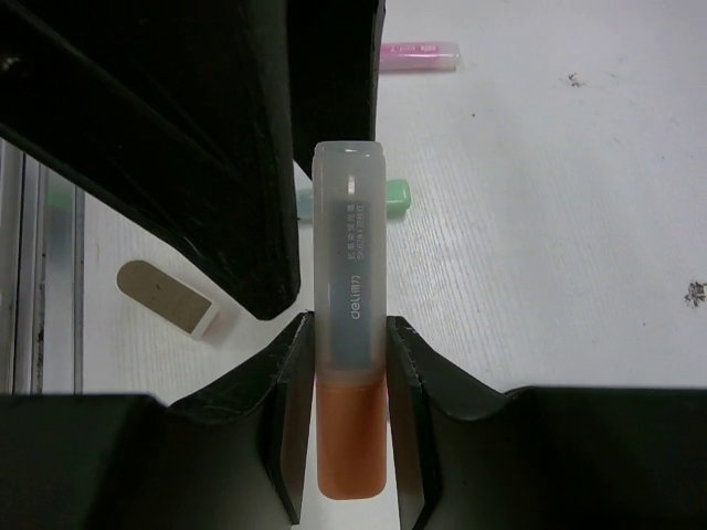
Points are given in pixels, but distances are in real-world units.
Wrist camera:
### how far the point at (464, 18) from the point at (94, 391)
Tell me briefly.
Best guess: 42.5 centimetres.

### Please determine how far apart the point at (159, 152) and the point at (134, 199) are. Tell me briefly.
~1.3 centimetres

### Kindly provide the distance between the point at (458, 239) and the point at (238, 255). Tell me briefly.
24.9 centimetres

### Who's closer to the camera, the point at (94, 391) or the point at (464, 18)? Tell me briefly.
The point at (94, 391), I think.

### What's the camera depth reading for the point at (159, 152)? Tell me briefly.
9.0 centimetres, roughly.

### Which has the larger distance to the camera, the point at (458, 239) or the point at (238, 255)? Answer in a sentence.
The point at (458, 239) is further.

